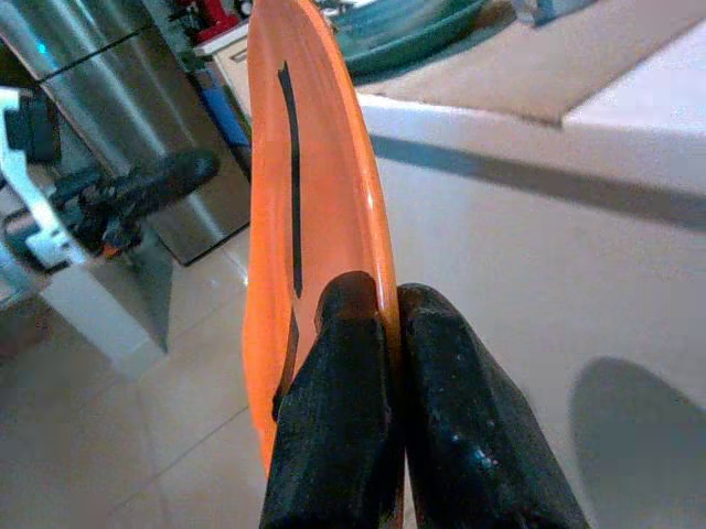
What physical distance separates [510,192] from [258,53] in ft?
0.748

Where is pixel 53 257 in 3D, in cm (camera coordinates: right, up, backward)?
(-19.3, 0.0, -28.4)

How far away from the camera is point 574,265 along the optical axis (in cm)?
34.1

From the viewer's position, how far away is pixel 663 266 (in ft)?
0.880

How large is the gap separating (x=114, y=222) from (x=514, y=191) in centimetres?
28.8

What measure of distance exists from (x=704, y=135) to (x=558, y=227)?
140 mm

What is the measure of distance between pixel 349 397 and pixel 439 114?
32.1cm

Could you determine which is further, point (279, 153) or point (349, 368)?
point (279, 153)

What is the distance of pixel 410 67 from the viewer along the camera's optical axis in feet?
1.498

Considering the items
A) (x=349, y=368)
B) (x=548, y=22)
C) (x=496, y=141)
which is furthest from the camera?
(x=548, y=22)

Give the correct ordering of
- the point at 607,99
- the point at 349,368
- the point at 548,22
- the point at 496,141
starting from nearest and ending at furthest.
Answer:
1. the point at 349,368
2. the point at 607,99
3. the point at 496,141
4. the point at 548,22

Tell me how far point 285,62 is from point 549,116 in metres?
0.168

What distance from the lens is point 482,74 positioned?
1.184 feet

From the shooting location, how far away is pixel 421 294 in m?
0.084

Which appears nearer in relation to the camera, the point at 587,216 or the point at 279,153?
the point at 279,153

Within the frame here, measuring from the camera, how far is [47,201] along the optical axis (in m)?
0.270

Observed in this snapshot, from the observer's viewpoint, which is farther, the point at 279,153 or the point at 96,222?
the point at 96,222

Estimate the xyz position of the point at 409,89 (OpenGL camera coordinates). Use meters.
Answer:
(0.051, 0.154, -0.406)

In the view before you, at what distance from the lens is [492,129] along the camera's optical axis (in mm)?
306

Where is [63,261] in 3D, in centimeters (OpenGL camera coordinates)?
(-19.0, -0.3, -29.0)

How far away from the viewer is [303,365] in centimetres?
7.3

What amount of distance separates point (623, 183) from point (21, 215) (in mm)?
358

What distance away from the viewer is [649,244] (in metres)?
0.267
